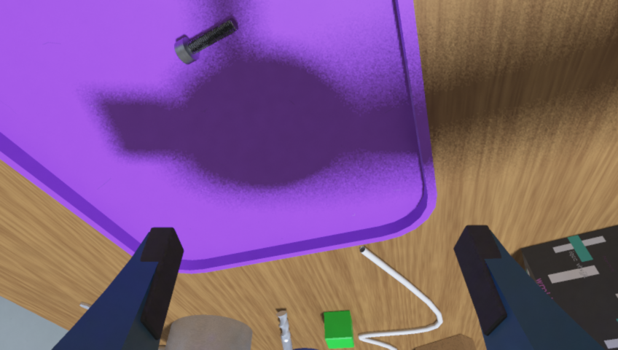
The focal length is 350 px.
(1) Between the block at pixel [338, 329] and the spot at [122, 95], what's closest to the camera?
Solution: Going with the spot at [122, 95].
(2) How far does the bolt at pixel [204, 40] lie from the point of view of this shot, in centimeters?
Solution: Around 13.6 centimeters.
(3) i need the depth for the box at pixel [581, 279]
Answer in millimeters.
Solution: About 230 millimeters from the camera.
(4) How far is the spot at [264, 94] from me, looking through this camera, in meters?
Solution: Around 0.162 meters.
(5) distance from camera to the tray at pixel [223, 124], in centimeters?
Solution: The depth is 17.5 centimeters.
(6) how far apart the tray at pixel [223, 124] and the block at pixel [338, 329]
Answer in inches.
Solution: My estimate is 9.6 inches.
